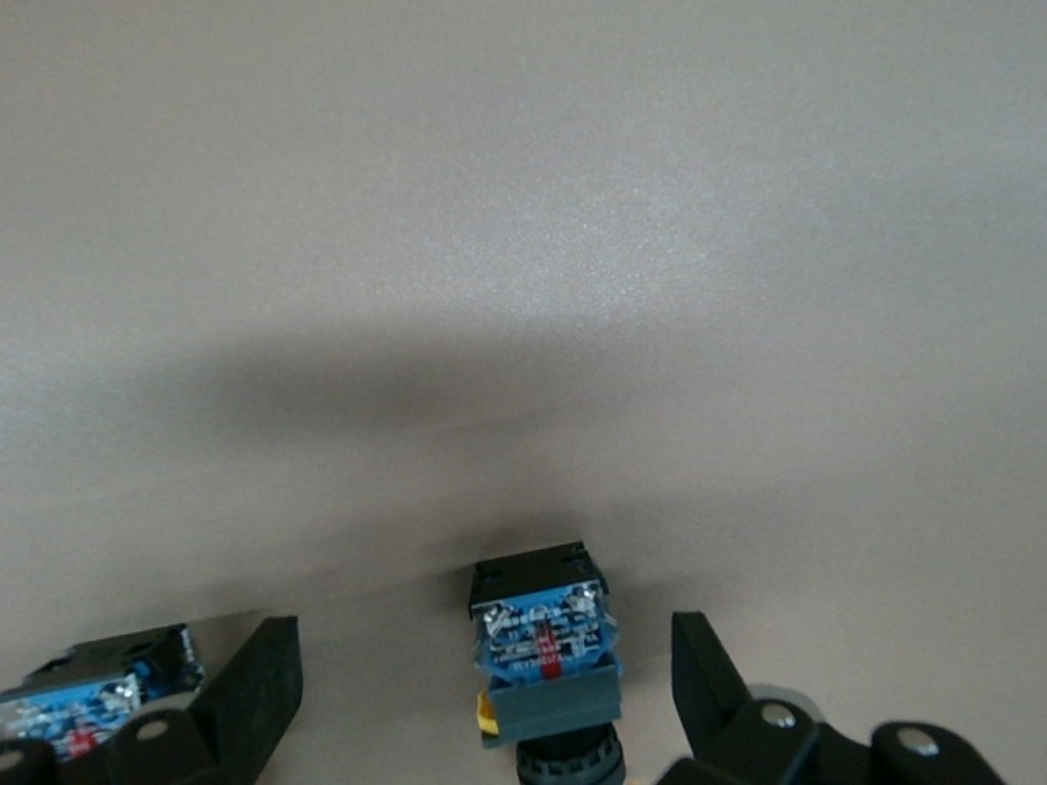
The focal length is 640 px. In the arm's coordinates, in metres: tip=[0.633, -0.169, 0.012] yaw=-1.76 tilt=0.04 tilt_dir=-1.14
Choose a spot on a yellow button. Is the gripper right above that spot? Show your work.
Yellow button: pixel (545, 646)
Spot straight below the gripper: (485, 625)
Offset right in the image ≈ 0.015 m
Offset up in the image ≈ -0.003 m
Image right, in the arm's axes = (cos(yaw), sin(yaw)) = (cos(-1.76), sin(-1.76)) = (-0.188, -0.982)
Image up, in the arm's axes = (-sin(yaw), cos(yaw)) = (0.982, -0.188)
Move = offset right × image right + offset up × image up = 0.015 × (-0.188, -0.982) + (-0.003) × (0.982, -0.188) = (-0.006, -0.014) m
Target = tip + move = (0.633, -0.169) + (-0.006, -0.014) = (0.627, -0.183) m
Length of the move = √((-0.006)² + (-0.014)²) = 0.015 m
Lined up (within 0.02 m)? 0.015 < 0.02, so yes
